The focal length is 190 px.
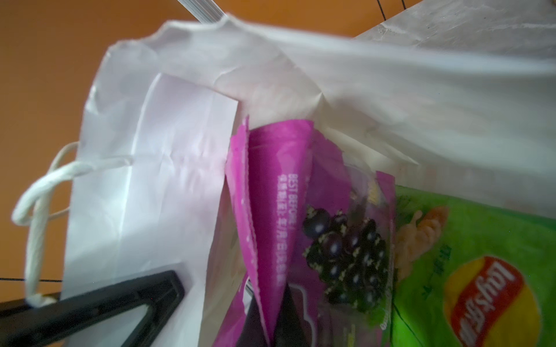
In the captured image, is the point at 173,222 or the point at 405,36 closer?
the point at 173,222

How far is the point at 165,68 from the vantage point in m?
0.084

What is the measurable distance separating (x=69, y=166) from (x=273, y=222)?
0.086 metres

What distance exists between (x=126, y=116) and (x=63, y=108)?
0.411 metres

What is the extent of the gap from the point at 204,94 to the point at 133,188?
5.3cm

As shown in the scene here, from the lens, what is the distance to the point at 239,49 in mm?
82

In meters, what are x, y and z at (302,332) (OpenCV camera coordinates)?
(0.010, 0.047, 0.060)

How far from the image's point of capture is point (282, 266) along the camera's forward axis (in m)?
0.071

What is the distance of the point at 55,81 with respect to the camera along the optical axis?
34.1cm

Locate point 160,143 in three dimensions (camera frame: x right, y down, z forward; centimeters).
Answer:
(-5.3, -1.1, 9.4)

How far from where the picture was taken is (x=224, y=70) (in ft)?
0.302

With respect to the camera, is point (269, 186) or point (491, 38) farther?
point (491, 38)

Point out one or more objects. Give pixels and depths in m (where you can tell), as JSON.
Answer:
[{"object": "large green chip bag", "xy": [469, 264]}, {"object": "purple pack", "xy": [279, 204], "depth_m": 0.074}]

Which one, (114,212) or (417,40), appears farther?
(417,40)

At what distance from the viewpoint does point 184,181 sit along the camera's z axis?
9.8 centimetres

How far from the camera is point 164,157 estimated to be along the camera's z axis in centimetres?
9.5

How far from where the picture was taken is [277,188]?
0.244 feet

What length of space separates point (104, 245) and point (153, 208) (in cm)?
2.3
